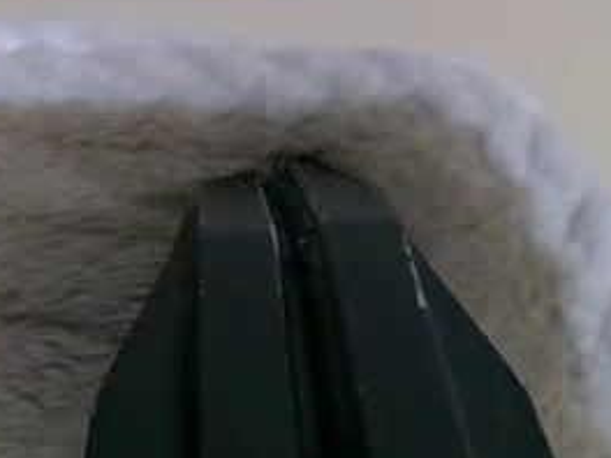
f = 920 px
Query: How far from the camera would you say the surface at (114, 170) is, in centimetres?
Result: 9.4 cm.
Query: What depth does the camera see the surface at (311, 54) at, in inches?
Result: 4.0 in.
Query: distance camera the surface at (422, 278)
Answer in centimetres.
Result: 7.1 cm.
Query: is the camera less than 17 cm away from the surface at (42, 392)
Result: Yes.
